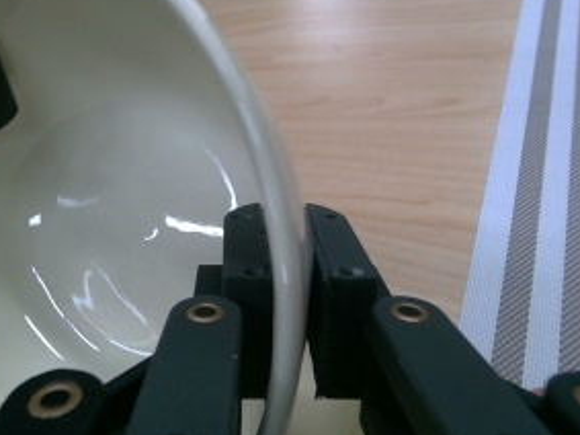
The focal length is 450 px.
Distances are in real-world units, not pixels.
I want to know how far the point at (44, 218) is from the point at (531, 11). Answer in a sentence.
The straight-line distance between the point at (44, 218) and the point at (531, 11) is 37.6 cm.

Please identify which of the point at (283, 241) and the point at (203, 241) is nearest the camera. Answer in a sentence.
The nearer to the camera, of the point at (283, 241) and the point at (203, 241), is the point at (283, 241).

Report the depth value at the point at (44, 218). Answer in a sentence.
In this image, the depth of the point at (44, 218) is roughly 16.2 cm.

